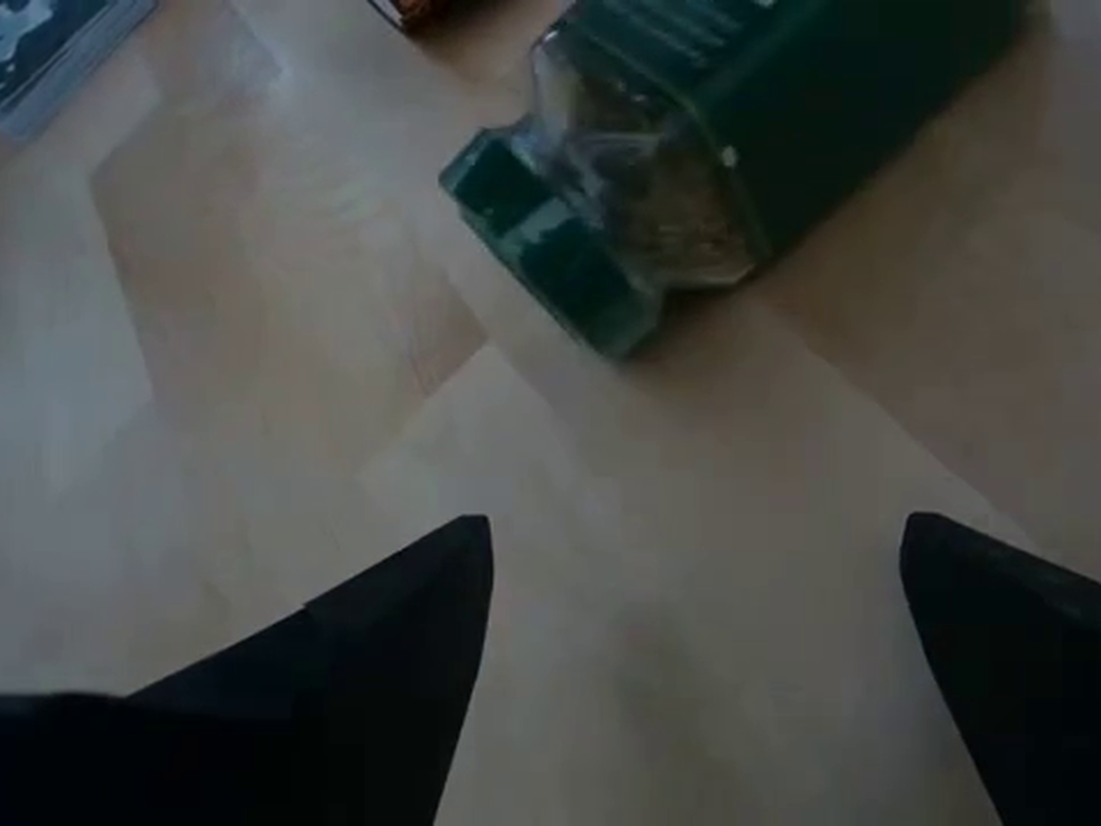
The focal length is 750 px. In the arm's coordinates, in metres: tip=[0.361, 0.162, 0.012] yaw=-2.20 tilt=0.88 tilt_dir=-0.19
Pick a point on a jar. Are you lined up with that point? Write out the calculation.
Jar: at (680, 173)
Spot straight below the gripper: (733, 564)
Offset right in the picture ≈ 0.006 m (measured parallel to the ground, though from here the point appears left of the landing spot)
Offset up in the picture ≈ 0.054 m
Picture right, in the arm's axes = (cos(yaw), sin(yaw)) = (cos(-2.20), sin(-2.20)) = (-0.589, -0.808)
Picture up, in the arm's axes = (-sin(yaw), cos(yaw)) = (0.808, -0.589)
Move = offset right × picture right + offset up × picture up = 0.006 × (-0.589, -0.808) + 0.054 × (0.808, -0.589) = (0.040, -0.037) m
New position = tip + move = (0.361, 0.162) + (0.040, -0.037) = (0.401, 0.125) m
Distance to move = √(0.040² + (-0.037)²) = 0.054 m
Lined up (within 0.02 m)? 0.054 ≥ 0.02, so no
